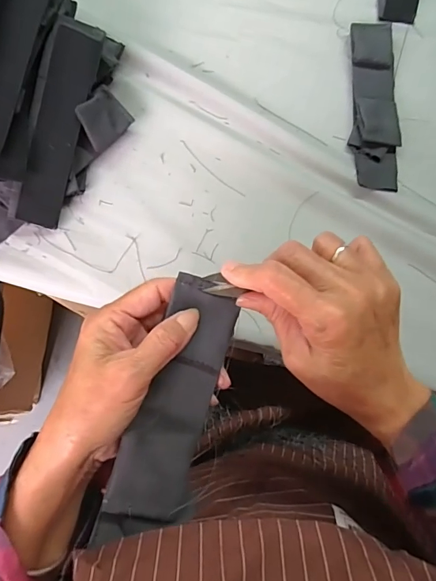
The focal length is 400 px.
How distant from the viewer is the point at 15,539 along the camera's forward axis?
0.23 m

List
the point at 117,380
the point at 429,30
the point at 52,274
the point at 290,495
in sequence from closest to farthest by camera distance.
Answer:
the point at 117,380 < the point at 290,495 < the point at 52,274 < the point at 429,30

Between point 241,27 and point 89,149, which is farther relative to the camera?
point 241,27

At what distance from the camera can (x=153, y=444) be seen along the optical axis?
0.25 metres

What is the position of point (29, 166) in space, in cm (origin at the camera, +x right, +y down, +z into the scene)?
(-17.3, -11.5, 37.7)

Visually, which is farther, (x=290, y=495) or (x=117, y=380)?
(x=290, y=495)

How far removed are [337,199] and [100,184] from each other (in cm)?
24.1

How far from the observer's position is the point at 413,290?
39.3cm

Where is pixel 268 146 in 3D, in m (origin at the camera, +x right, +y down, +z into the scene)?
(0.053, -0.153, 0.421)

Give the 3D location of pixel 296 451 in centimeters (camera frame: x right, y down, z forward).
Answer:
(8.7, 17.7, 44.9)

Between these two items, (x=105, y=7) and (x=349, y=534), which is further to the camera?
(x=105, y=7)

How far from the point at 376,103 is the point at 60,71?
31.8 centimetres

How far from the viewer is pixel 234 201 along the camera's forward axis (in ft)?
1.35

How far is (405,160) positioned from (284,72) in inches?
6.50

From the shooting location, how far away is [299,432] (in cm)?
46.8

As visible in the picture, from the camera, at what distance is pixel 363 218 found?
401 millimetres

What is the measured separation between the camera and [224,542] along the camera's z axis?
22.7cm

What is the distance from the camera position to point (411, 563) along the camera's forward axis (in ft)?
0.76

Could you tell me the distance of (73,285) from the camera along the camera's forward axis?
383 millimetres

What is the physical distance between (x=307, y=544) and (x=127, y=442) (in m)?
0.12

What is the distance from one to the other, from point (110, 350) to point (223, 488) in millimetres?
181

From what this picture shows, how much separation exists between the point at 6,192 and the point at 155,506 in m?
0.31

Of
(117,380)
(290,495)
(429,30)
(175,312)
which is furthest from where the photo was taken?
(429,30)
